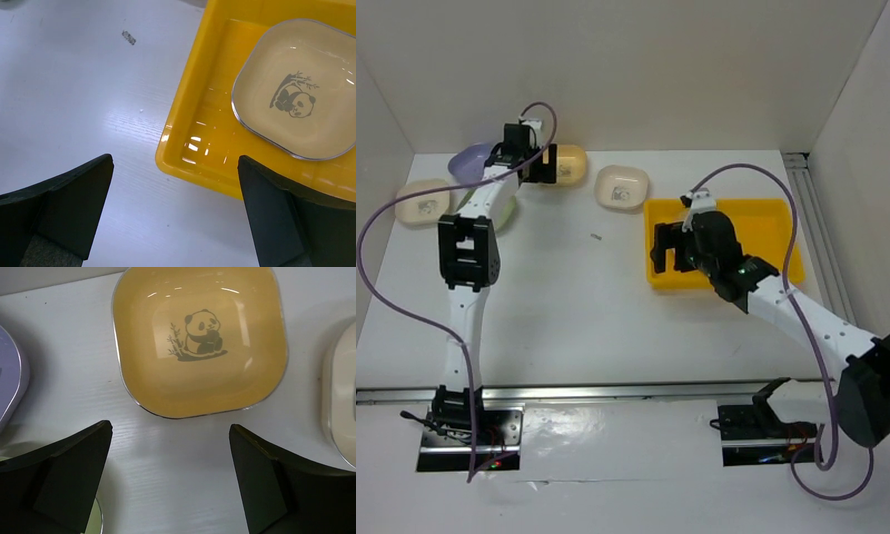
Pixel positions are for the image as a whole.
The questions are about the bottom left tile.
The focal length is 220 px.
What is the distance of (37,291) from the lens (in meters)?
0.223

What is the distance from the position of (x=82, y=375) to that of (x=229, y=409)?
0.497 ft

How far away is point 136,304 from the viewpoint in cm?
21.2

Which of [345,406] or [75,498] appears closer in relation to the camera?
[75,498]

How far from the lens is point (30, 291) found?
8.78 inches

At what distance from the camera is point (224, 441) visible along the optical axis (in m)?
0.222

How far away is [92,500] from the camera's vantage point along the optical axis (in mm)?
121

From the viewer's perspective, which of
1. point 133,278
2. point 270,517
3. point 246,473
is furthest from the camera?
point 133,278

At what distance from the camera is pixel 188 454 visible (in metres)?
0.223

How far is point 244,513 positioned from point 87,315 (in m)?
0.260

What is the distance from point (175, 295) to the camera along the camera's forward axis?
21.2cm

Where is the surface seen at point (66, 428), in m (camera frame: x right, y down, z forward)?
(-0.116, 0.028, 0.225)

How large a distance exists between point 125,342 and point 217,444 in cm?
13.7

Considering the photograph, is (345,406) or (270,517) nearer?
(270,517)

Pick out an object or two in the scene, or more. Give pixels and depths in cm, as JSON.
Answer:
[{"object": "yellow plate", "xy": [200, 339], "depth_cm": 21.9}]

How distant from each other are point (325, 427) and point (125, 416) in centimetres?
20.3

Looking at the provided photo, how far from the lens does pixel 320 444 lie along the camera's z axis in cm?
22.0

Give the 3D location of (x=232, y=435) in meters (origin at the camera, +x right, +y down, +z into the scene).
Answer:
(0.035, 0.021, 0.141)
